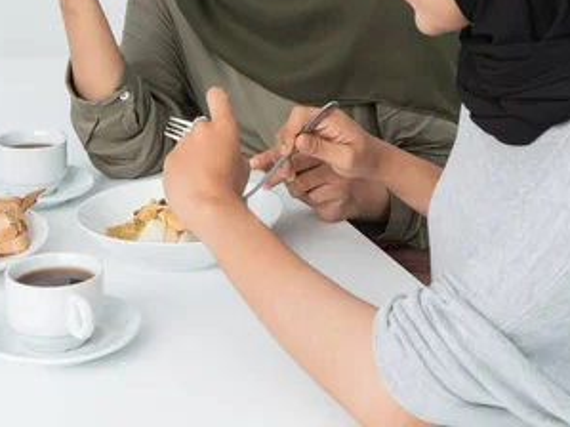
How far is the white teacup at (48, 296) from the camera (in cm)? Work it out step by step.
Edge pixels: (4, 302), (103, 302)
True size ≈ 7.7 cm
Size in pixels = 103 - 4 = 99 px
Focal length ≈ 1190 px
Distance = focal length · true size / size in pixels = 1190 · 7.7 / 99 = 92.6 cm
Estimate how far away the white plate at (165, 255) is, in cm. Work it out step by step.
Edge pixels: (79, 205), (274, 226)
True size ≈ 20.5 cm
Size in pixels = √((274 - 79)² + (226 - 205)²) = 196 px
Distance = focal length · true size / size in pixels = 1190 · 20.5 / 196 = 124.5 cm
